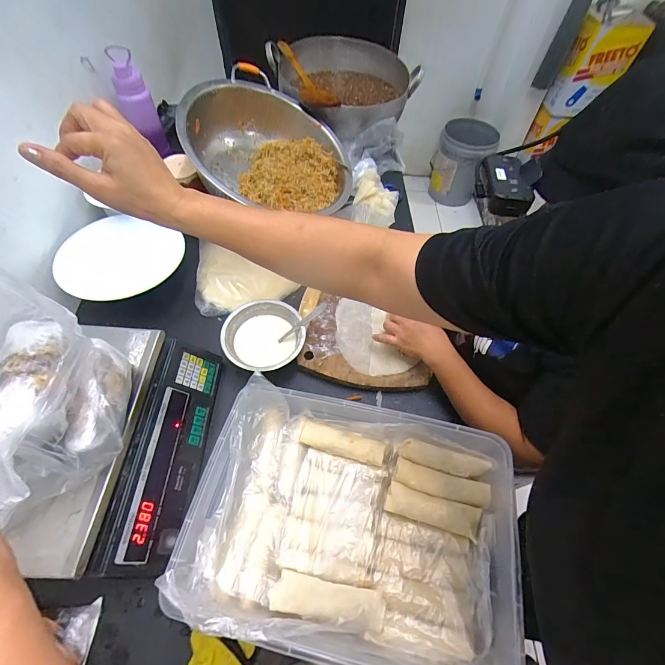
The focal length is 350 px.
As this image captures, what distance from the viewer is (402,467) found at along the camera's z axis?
0.481 metres

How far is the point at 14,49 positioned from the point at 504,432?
1216 millimetres

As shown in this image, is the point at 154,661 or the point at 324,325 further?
the point at 324,325

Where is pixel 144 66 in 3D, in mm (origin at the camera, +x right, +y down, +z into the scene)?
(-645, -910, 1182)

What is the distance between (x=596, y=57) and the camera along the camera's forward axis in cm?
162.7

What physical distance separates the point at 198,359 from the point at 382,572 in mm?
437

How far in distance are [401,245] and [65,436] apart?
440mm

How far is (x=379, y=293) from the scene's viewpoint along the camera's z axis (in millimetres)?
370

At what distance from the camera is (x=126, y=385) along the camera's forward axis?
0.481m

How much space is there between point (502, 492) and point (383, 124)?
2.985 feet

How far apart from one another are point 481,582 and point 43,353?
23.74 inches

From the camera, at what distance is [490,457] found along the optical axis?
480 millimetres

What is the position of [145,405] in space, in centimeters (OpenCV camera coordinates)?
(-28.6, 11.2, 52.8)

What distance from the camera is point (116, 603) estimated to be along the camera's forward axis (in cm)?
47.7

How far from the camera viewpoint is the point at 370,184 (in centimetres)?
96.4

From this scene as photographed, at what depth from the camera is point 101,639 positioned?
17.79 inches

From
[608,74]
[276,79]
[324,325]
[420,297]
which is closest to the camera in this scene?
[420,297]

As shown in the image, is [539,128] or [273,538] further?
[539,128]

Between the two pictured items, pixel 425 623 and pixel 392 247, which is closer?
pixel 392 247

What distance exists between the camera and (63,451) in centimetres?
39.8

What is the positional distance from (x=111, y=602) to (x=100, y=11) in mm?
1465

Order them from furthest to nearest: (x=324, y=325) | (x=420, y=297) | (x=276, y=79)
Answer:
(x=276, y=79) → (x=324, y=325) → (x=420, y=297)

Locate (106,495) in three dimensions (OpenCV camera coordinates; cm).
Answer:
(-29.7, 21.5, 45.5)
